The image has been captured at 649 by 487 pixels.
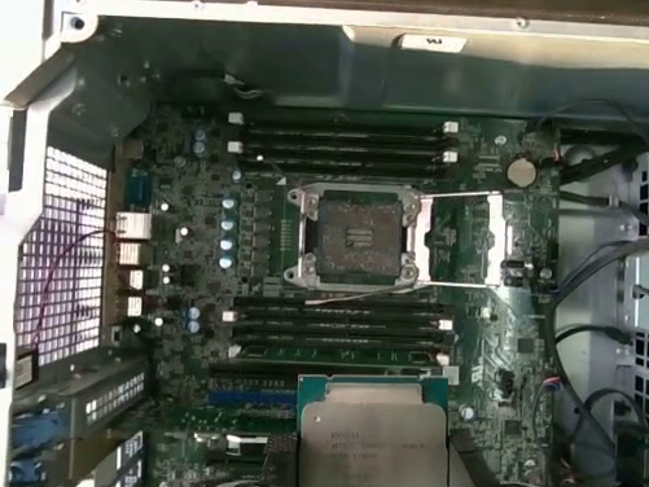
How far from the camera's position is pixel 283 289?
363 millimetres

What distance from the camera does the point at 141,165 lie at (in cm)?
36.2

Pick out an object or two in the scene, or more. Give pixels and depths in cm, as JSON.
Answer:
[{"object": "cpu", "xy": [373, 466], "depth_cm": 14.9}]

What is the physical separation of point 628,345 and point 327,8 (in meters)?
0.320

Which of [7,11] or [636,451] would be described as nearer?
[7,11]

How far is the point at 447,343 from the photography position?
0.351 m

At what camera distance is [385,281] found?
361 mm

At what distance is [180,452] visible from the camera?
1.179ft

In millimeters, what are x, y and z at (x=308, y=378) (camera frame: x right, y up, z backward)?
(-5, -41, -154)

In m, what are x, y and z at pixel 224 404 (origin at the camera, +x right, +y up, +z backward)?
(-0.066, -0.107, -0.341)

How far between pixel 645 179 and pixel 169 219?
343mm

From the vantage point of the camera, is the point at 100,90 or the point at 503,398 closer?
the point at 100,90

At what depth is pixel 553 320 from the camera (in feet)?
1.163

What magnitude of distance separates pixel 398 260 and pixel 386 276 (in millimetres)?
14

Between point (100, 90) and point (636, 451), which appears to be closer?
point (100, 90)

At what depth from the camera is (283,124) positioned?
36.6 cm

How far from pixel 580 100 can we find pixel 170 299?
30.5cm

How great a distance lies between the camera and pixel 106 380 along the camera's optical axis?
0.295 meters
